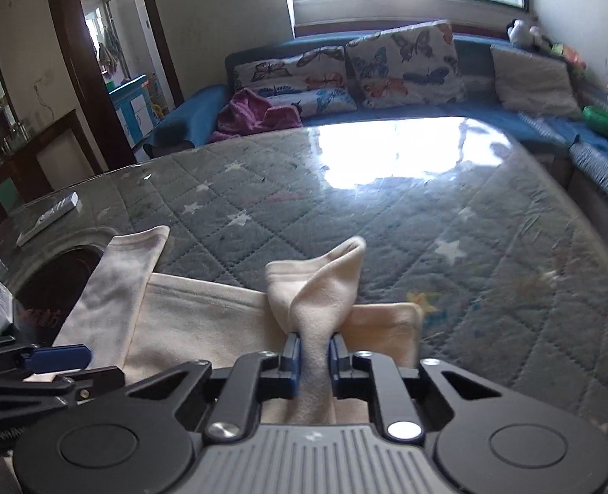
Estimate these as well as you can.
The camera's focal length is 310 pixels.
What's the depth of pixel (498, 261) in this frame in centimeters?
21 cm
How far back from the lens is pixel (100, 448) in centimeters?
4 cm
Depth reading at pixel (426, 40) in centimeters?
128 cm
